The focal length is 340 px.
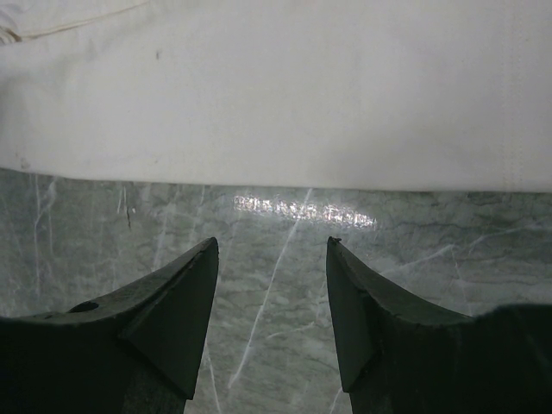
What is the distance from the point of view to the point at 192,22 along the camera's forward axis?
21.3cm

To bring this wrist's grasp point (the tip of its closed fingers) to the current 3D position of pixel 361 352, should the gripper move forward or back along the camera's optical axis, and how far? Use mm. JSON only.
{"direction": "back", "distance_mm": 70}

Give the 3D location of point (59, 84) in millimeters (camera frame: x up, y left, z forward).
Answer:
(102, 190, 285)

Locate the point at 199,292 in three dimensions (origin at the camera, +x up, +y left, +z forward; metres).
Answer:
(-0.030, 0.029, 0.117)

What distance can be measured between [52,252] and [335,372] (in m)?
0.33

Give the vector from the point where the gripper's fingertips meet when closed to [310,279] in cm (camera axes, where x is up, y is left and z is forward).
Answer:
(-3.0, -2.4, 7.5)

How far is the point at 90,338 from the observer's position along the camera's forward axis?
0.05 m

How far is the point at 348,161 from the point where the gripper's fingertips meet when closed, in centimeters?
7.2

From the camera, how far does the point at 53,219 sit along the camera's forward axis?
357 millimetres

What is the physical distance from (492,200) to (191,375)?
0.15 m

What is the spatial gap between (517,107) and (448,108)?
1.07 inches

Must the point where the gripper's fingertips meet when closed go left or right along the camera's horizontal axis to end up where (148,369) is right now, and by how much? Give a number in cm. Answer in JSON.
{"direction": "left", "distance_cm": 2.5}

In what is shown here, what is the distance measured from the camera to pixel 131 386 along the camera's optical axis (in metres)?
0.07

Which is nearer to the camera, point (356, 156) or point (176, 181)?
point (356, 156)

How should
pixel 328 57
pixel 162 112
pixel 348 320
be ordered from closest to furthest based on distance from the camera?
pixel 348 320 → pixel 328 57 → pixel 162 112

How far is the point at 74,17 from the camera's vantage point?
0.25m

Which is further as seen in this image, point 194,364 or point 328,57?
point 328,57

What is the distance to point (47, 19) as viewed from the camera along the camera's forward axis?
0.27 m

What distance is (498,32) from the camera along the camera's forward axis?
14.3 centimetres

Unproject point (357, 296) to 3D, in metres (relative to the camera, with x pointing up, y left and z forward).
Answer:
(-0.023, -0.019, 0.085)

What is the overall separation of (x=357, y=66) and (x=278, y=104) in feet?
0.17

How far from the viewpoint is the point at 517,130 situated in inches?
5.86

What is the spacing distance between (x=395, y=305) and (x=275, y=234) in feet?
0.51

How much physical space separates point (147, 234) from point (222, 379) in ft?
0.47

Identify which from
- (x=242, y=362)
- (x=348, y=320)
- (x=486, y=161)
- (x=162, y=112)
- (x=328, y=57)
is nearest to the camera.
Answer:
(x=348, y=320)

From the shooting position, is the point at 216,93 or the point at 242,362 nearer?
the point at 216,93

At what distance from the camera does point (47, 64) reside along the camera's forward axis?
0.28m
